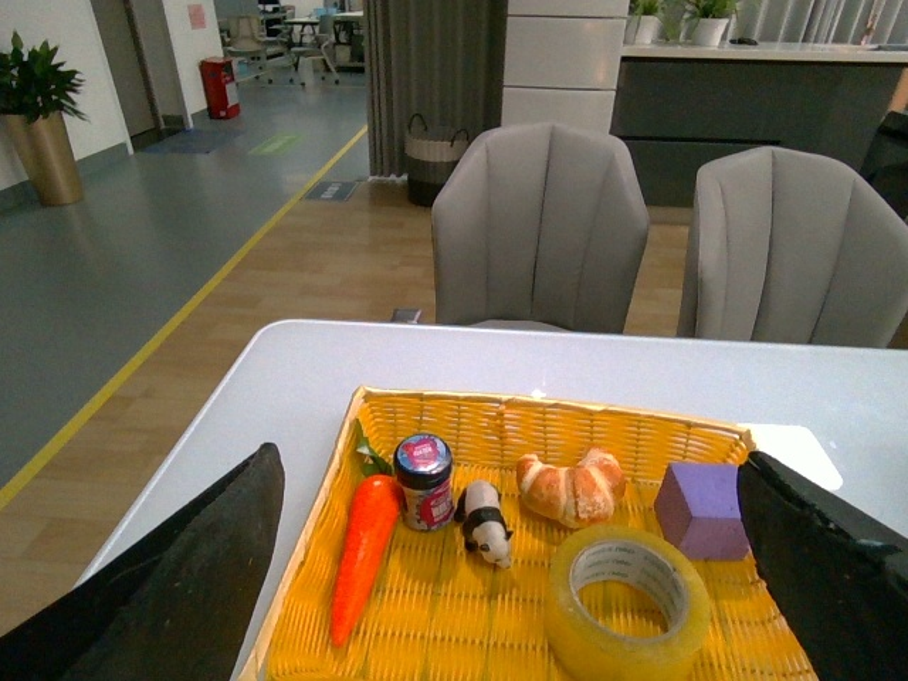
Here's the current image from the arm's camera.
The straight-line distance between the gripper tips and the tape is 38 cm.
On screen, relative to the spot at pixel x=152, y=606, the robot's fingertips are higher.
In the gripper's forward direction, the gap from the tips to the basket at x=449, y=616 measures 19 cm.
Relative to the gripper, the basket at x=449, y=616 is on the left.
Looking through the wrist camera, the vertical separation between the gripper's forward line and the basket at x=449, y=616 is 32 cm down.
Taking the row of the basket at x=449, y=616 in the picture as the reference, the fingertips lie above it.
